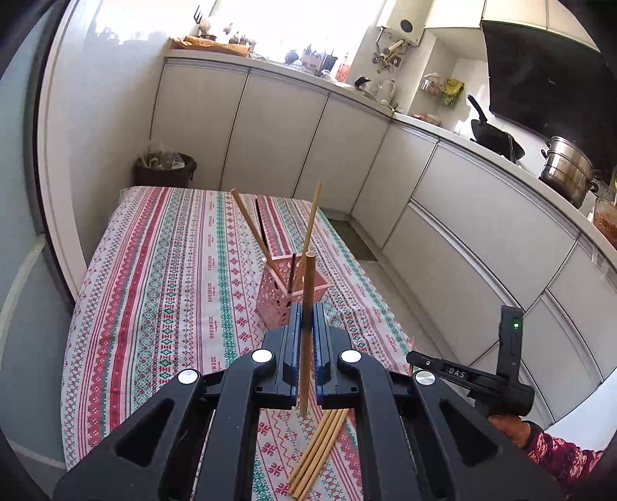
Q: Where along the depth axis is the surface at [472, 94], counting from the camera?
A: Approximately 104.3 cm
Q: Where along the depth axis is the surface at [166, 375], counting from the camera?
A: Approximately 23.0 cm
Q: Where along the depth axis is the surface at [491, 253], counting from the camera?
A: Approximately 64.6 cm
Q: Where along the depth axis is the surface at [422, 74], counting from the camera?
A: Approximately 114.4 cm
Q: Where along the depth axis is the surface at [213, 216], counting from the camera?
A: Approximately 53.4 cm
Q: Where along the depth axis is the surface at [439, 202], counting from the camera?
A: Approximately 86.7 cm
